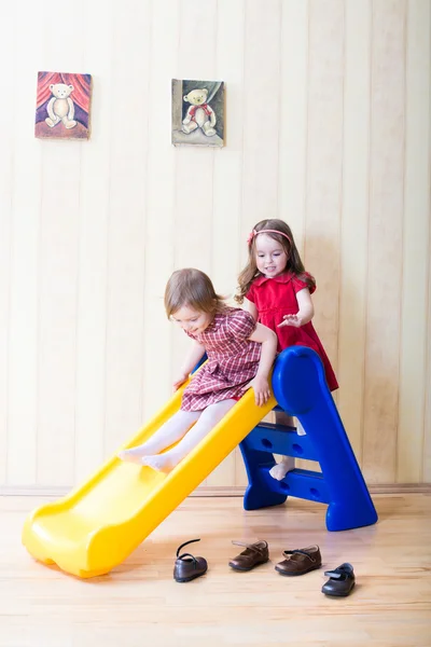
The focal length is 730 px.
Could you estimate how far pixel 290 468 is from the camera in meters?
2.57

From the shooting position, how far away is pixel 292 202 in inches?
113

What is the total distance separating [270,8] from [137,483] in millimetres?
1878

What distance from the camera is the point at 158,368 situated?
110 inches

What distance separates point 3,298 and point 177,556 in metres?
1.24

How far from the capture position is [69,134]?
2.75 m

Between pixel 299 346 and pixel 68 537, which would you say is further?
pixel 299 346

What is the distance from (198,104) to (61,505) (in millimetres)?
1560

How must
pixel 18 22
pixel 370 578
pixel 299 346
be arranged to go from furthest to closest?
pixel 18 22 → pixel 299 346 → pixel 370 578

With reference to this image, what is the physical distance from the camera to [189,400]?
2338mm

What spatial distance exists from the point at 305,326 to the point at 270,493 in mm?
625

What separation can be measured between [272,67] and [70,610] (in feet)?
6.89

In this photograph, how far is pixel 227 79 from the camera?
9.26ft

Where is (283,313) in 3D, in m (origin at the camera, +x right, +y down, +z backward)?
(0.24, -0.04, -2.58)

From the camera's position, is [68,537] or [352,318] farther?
[352,318]

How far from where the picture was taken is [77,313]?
9.11 ft

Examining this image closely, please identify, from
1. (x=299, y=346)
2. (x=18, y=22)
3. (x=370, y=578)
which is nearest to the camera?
(x=370, y=578)

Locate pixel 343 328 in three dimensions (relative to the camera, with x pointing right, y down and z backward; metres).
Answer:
(0.51, 0.02, -2.89)

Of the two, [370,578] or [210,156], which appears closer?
[370,578]

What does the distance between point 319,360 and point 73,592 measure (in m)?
1.03

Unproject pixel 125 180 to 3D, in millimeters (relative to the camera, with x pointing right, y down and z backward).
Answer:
(-344, -546, -2789)

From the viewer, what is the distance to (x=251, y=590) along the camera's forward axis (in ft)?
6.00

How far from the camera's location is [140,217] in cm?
280
